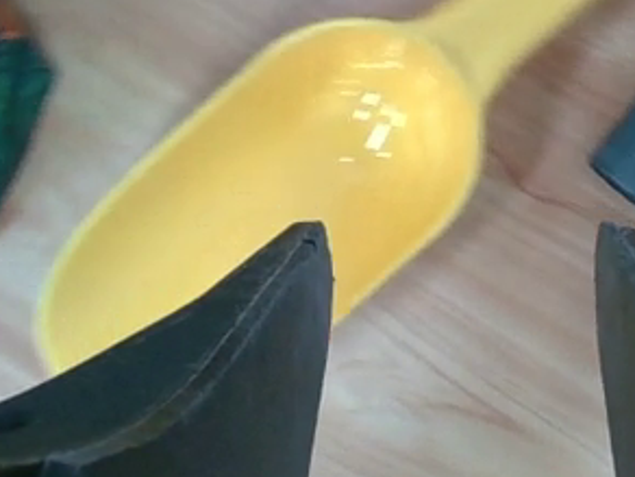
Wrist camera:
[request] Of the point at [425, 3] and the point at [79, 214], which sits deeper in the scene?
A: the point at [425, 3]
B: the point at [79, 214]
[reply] B: the point at [79, 214]
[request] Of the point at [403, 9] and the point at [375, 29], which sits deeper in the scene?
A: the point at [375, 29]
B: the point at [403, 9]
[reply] B: the point at [403, 9]
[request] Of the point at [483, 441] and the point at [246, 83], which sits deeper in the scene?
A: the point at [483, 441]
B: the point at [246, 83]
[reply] A: the point at [483, 441]
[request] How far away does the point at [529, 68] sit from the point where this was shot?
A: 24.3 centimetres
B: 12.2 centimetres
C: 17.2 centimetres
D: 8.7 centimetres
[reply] A: 24.3 centimetres
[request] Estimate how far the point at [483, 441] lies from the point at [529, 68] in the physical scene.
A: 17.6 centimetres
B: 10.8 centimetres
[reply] B: 10.8 centimetres
